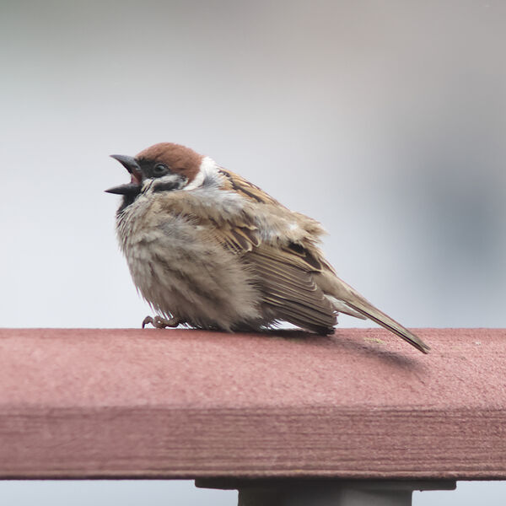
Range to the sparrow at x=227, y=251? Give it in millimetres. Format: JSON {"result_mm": 503}
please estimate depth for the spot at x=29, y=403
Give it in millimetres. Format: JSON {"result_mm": 349}
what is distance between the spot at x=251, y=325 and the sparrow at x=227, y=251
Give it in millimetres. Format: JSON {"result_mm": 27}
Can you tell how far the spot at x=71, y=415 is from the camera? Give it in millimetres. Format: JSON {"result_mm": 351}
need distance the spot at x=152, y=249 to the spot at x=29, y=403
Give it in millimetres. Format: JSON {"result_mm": 170}
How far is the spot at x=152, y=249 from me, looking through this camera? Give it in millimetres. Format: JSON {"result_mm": 513}
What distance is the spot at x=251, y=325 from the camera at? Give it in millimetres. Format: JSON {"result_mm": 496}
